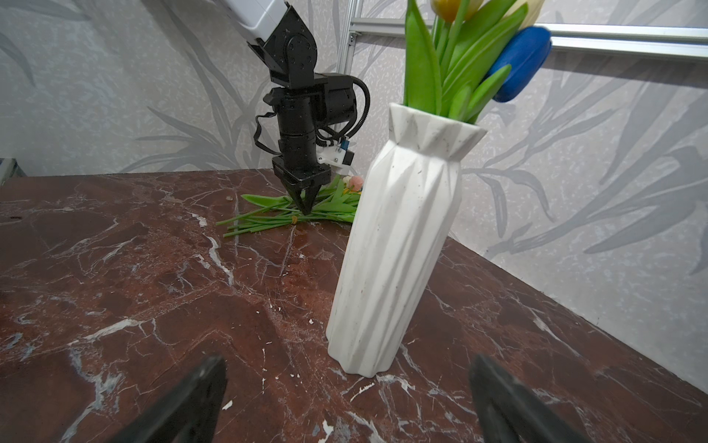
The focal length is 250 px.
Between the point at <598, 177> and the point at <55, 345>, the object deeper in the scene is the point at <598, 177>.
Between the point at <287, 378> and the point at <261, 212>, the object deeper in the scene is the point at <261, 212>.
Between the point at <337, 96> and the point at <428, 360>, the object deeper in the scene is the point at <337, 96>.
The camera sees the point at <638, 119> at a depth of 388 millimeters.
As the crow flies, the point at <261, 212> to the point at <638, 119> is 647 millimeters.
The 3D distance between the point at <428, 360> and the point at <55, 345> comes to 372 millimeters.
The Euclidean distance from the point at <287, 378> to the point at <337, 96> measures 366 millimeters.
